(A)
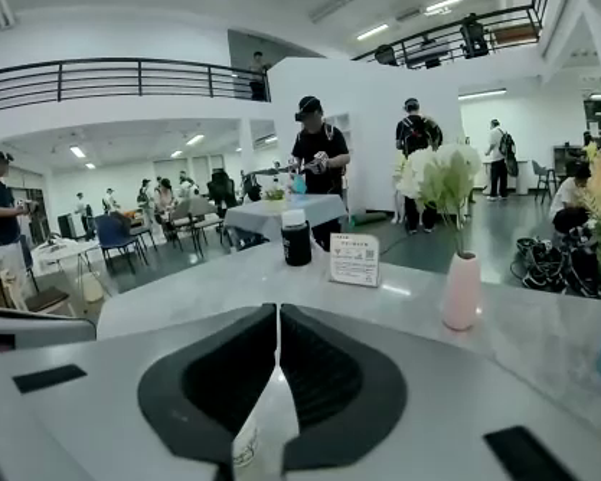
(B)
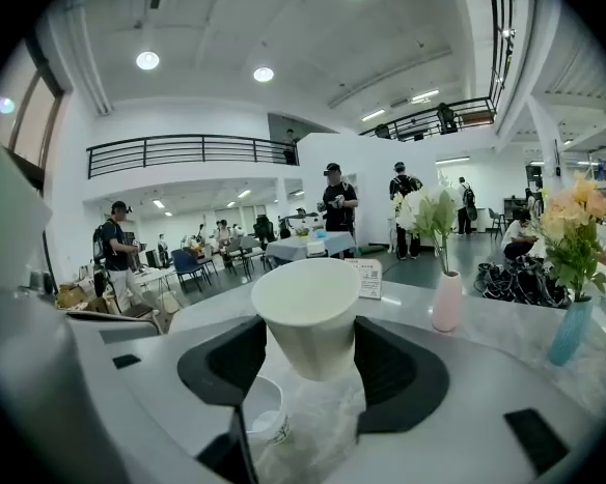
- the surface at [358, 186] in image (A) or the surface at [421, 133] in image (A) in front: The surface at [421, 133] in image (A).
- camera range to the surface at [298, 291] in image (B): 0.09 m.
